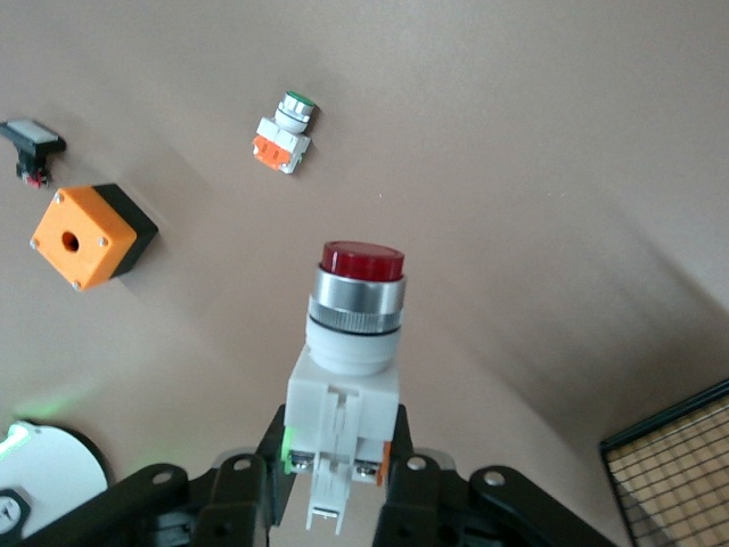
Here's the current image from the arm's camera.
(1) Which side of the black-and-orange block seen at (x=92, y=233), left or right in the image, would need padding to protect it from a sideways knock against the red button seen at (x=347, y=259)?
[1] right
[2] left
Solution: 1
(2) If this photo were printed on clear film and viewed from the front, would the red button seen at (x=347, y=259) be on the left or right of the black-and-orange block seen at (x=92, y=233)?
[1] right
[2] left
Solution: 1
